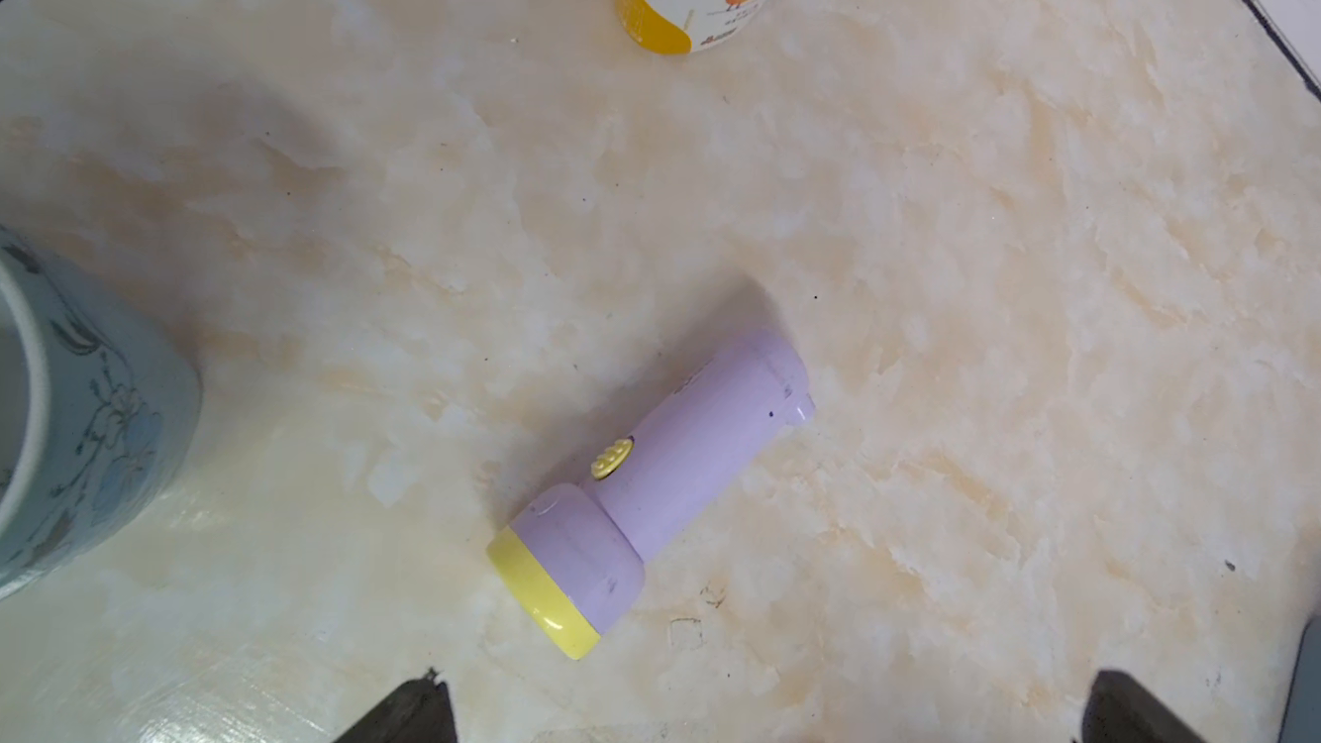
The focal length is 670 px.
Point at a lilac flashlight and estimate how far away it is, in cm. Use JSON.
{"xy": [574, 550], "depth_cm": 20.0}
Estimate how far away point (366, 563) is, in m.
0.218
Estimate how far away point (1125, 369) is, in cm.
34.3
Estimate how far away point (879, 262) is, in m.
0.299
